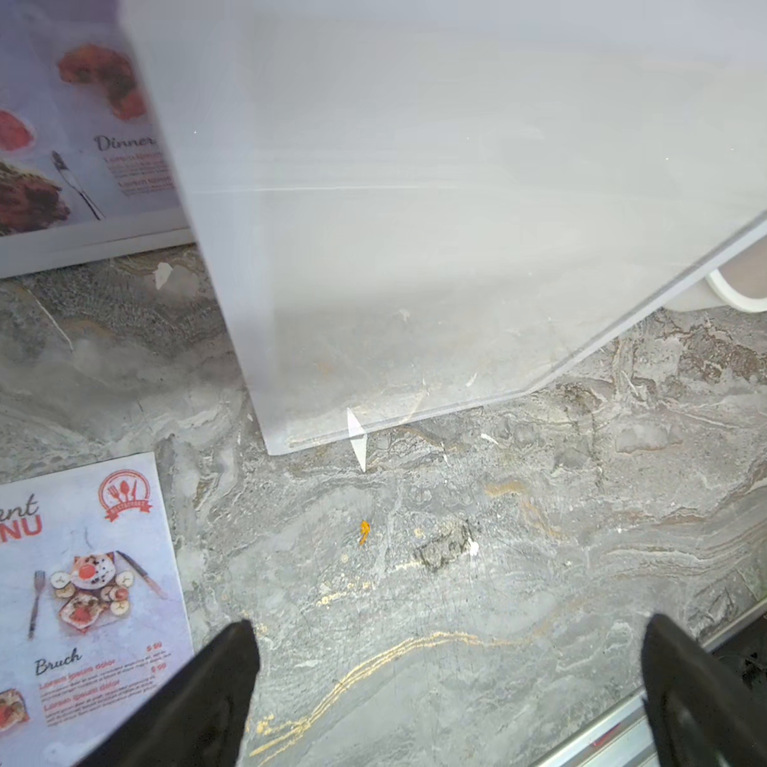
[INFO] fingertip-to-red-titled Special Menu sheet at (17,629) distance: 0.219 m
